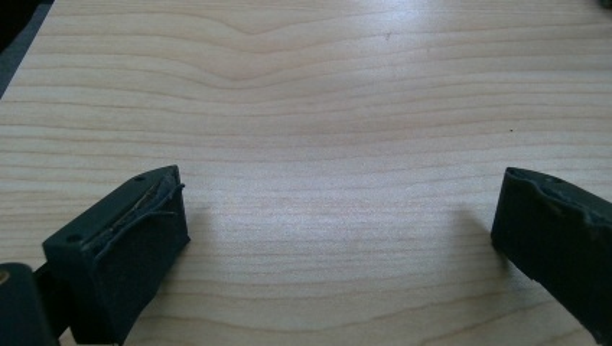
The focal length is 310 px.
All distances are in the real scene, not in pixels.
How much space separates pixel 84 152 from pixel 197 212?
0.048m

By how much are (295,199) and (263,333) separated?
39mm

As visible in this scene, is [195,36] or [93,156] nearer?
[93,156]

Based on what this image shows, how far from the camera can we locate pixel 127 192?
0.230 ft

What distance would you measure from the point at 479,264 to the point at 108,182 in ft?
0.392

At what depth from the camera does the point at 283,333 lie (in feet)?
0.278

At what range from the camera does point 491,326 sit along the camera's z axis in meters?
0.085

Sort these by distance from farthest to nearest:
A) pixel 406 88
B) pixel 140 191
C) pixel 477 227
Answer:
pixel 406 88 > pixel 477 227 > pixel 140 191

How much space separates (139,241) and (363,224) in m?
0.061

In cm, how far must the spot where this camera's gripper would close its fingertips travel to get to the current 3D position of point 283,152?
2.0

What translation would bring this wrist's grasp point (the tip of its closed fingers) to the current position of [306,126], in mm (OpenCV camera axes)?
(-10, -19, 0)

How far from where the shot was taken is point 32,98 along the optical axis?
11.7cm

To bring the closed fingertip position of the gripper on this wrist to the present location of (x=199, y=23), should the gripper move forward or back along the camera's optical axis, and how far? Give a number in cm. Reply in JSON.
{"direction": "forward", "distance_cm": 2.1}

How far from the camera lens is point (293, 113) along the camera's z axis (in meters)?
0.114

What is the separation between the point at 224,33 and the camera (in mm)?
130

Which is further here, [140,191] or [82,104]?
[82,104]

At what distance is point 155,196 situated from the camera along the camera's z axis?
72 mm

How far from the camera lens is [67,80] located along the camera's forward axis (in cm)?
12.1

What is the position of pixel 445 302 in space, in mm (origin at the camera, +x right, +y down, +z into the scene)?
(39, 36, 88)

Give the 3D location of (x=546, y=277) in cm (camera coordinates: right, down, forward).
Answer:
(5.2, 2.3, 6.7)

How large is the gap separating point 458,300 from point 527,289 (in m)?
0.021

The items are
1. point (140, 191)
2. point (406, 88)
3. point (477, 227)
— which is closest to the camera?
point (140, 191)

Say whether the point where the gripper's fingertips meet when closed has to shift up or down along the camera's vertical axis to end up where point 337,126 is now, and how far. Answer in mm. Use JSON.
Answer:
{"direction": "up", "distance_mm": 19}

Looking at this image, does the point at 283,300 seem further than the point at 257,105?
No

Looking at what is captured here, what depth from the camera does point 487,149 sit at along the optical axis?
10.8 centimetres

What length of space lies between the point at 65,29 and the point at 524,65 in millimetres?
190

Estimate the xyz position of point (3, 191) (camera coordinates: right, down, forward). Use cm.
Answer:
(-9.9, 0.6, 10.2)
